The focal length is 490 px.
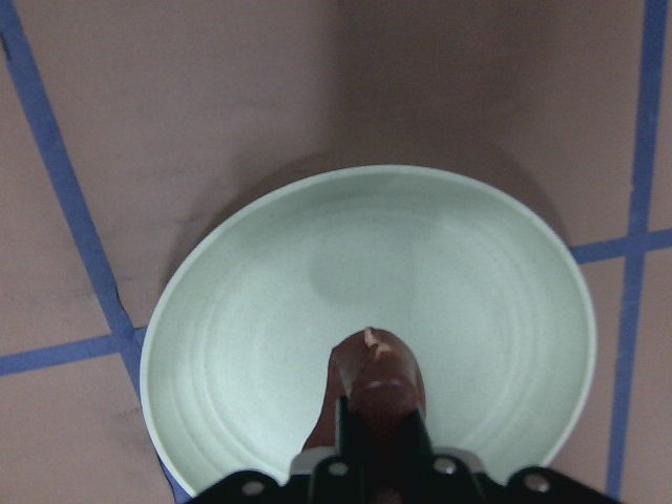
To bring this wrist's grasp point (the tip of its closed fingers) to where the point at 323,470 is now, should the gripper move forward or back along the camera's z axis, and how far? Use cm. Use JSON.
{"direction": "back", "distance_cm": 4.8}

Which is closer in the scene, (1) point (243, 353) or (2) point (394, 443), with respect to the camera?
(2) point (394, 443)

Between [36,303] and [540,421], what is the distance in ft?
0.790

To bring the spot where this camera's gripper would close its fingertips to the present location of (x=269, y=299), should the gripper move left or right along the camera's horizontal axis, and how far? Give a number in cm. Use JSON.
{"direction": "left", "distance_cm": 4.4}

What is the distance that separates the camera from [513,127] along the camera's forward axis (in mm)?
203

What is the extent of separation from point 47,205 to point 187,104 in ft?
0.233

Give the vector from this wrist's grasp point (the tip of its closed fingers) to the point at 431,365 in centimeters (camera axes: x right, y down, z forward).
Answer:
(3.3, -0.2, 7.8)

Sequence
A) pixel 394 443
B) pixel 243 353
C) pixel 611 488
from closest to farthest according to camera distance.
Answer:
pixel 394 443, pixel 243 353, pixel 611 488

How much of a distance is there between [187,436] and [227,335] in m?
0.051

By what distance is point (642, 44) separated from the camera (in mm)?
196

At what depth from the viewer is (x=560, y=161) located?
211mm

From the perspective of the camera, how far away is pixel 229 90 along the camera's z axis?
0.614 ft

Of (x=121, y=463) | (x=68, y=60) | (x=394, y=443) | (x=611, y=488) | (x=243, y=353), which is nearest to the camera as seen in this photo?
(x=394, y=443)

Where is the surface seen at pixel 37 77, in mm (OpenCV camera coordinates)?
(-112, -64, 179)

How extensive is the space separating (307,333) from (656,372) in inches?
7.45

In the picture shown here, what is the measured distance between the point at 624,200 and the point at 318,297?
5.73 inches

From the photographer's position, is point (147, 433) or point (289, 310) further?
point (147, 433)

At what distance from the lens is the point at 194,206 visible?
0.662 ft

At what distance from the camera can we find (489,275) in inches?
8.73

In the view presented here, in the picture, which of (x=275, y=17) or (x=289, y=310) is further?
(x=289, y=310)

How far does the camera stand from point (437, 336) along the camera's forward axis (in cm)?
23.3

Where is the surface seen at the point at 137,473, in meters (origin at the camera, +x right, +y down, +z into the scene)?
(-0.104, 0.114, 0.249)

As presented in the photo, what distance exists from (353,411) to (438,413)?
0.392ft

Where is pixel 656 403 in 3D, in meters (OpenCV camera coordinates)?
(0.174, 0.084, 0.266)

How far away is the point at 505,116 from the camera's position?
0.201 m

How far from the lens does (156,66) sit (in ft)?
0.596

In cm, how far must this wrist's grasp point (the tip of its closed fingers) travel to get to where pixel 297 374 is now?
7.8
